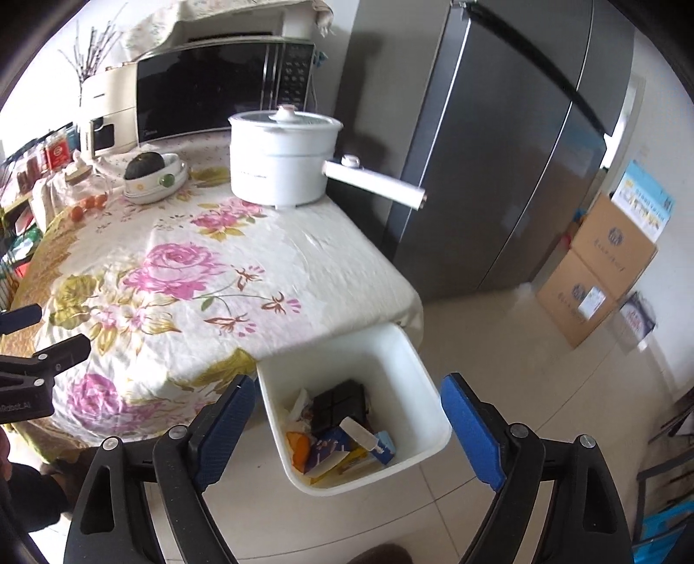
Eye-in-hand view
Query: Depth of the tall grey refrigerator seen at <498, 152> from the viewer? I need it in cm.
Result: 44.8cm
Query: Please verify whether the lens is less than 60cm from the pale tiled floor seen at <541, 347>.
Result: nope
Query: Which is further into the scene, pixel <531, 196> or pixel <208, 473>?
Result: pixel <531, 196>
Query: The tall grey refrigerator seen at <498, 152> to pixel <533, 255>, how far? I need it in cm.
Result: 59.3cm
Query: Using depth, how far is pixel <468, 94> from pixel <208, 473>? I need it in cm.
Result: 56.8cm
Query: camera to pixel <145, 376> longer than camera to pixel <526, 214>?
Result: nope
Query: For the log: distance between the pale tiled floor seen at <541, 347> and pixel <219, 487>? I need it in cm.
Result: 109.7cm
